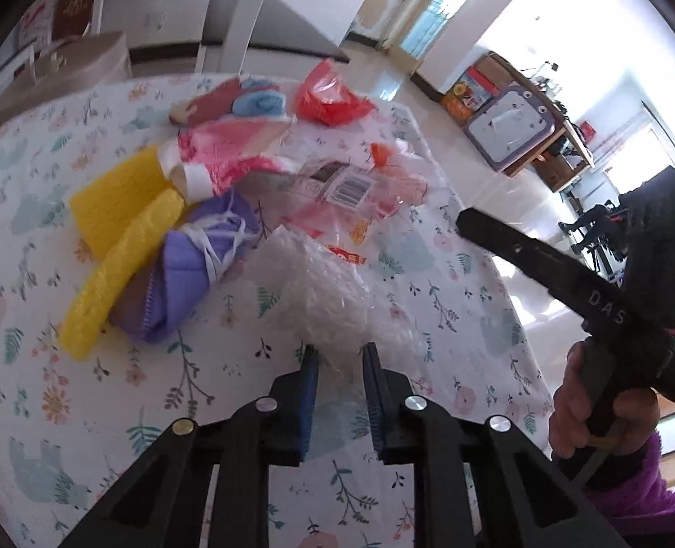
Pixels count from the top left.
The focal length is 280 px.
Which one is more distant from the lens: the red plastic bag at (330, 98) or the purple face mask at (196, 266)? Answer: The more distant is the red plastic bag.
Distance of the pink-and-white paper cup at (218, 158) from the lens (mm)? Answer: That's 131 mm.
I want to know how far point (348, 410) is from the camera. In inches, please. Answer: The camera is 5.4 in from point (348, 410).
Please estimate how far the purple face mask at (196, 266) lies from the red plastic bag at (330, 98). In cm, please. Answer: Around 23.3 cm, point to point.
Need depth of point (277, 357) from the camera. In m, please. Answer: 0.136 m or so.
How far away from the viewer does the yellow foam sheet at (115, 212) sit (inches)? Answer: Close to 4.4 in.
